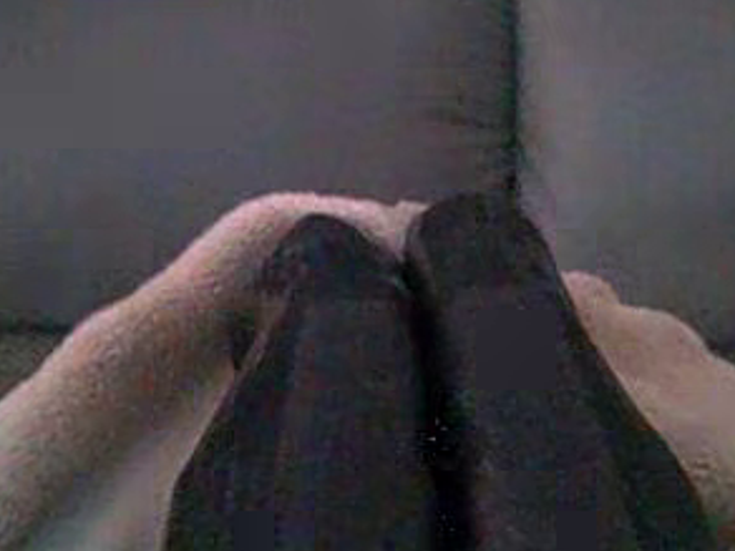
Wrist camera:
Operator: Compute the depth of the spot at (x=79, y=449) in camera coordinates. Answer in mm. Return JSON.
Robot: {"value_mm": 93}
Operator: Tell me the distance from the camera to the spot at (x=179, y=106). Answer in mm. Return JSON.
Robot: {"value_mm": 612}
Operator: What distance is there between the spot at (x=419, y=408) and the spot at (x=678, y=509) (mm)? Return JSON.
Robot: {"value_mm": 17}
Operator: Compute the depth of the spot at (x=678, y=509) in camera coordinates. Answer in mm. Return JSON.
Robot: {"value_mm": 64}
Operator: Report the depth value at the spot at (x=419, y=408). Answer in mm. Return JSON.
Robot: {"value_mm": 69}
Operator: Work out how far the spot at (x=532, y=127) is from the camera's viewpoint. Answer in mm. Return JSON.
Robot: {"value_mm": 637}
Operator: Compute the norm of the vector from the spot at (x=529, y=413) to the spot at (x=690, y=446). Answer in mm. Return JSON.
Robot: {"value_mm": 32}
